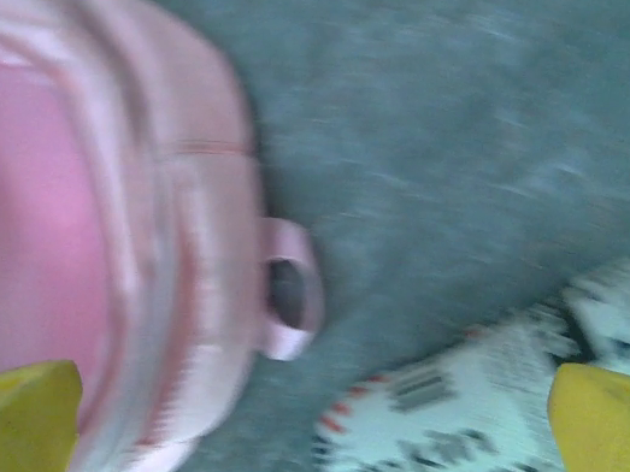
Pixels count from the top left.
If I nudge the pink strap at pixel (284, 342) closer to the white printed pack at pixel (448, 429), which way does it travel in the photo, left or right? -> right
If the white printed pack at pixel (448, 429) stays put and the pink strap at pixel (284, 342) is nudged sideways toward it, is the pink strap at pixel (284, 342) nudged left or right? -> right
